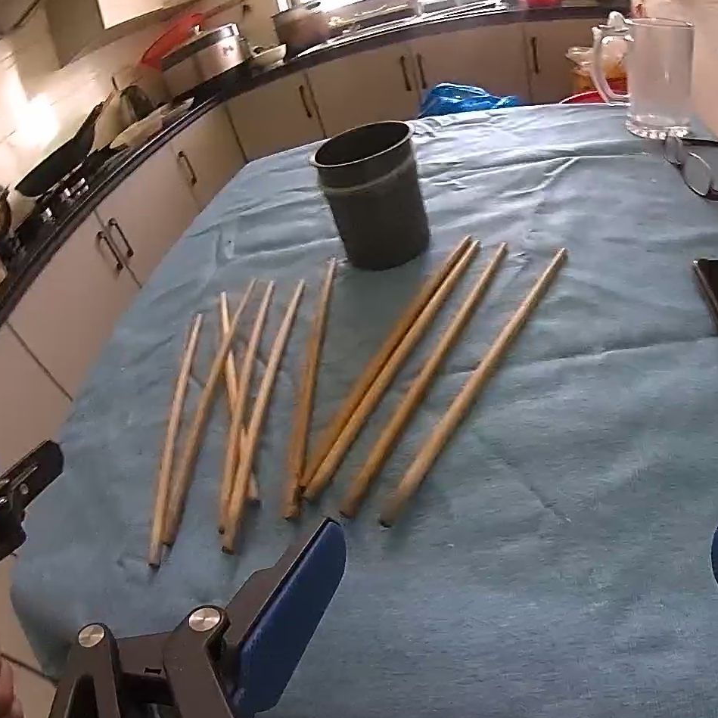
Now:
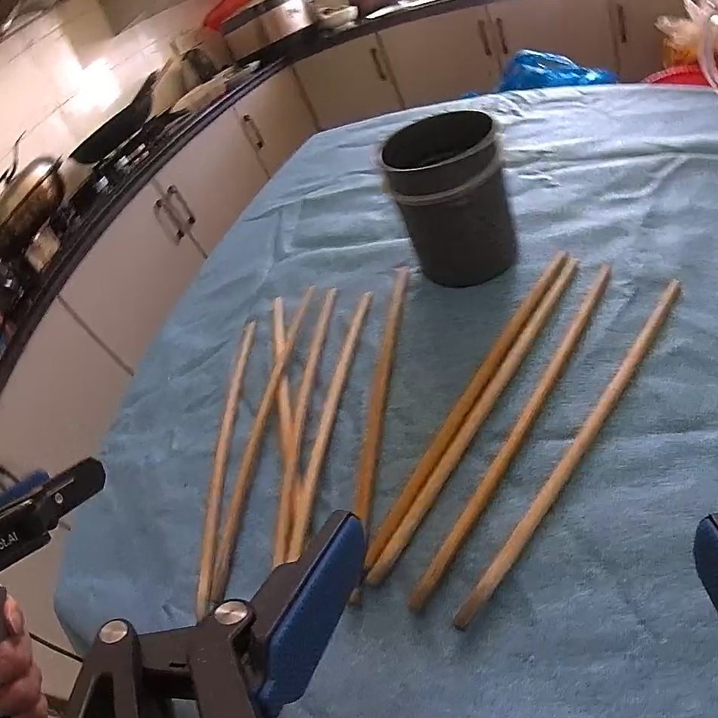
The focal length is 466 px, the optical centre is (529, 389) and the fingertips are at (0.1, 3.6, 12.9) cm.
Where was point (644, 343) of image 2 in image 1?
[535, 296]
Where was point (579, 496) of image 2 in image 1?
[483, 411]
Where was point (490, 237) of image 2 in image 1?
[407, 223]
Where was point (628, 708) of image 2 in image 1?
[544, 583]
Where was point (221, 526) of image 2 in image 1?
[173, 480]
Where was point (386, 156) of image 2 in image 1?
[317, 157]
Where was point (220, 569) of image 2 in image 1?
[172, 515]
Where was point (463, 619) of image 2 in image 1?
[387, 517]
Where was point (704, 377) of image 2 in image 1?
[589, 316]
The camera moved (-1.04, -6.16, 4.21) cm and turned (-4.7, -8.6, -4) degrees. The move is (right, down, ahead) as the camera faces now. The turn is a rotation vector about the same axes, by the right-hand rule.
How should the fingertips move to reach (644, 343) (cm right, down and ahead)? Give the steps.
Match in image 1: (535, 296)
Lens distortion: small
Without the rotation = (535, 296) rotated by (4.7, 8.6, 4) degrees = (615, 257)
Parallax in y = 257 - 343 = -86 px
Pixels from centre = 257 - 389 = -132 px
Depth = (focal length * move down - pixels from centre * move ahead) / parallax = (466 * (-6.16) - (-132) * 4.21) / (-86) = (-2870.56 - (-555.72)) / (-86) = -2314.84 / (-86) = 26.9 cm
Right of the camera: about 6.8 cm
Down from the camera: about -2.7 cm
Offset = (right, down, depth) - fingertips = (6.8, -2.7, 26.9) - (0.1, 3.6, 12.9) = (6.7, -6.3, 14.0) cm
Would closing now pinch that exact spot? no
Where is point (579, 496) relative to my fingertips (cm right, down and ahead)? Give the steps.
Match in image 1: (483, 411)
Lens distortion: small
Without the rotation = (483, 411) rotated by (4.7, 8.6, 4) degrees = (553, 372)
Parallax in y = 372 - 496 = -124 px
Pixels from centre = 372 - 389 = -17 px
Depth = (focal length * move down - pixels from centre * move ahead) / parallax = (466 * (-6.16) - (-17) * 4.21) / (-124) = (-2870.56 - (-71.57)) / (-124) = -2798.99 / (-124) = 22.6 cm
Right of the camera = (x - centre x) * depth / focal length = (579 - 529) * 22.6 / 466 = 2.4 cm
Down from the camera = (y - centre y) * depth / focal length = (496 - 389) * 22.6 / 466 = 5.2 cm
Offset = (right, down, depth) - fingertips = (2.4, 5.2, 22.6) - (0.1, 3.6, 12.9) = (2.3, 1.6, 9.7) cm
Would closing now pinch that exact spot? no
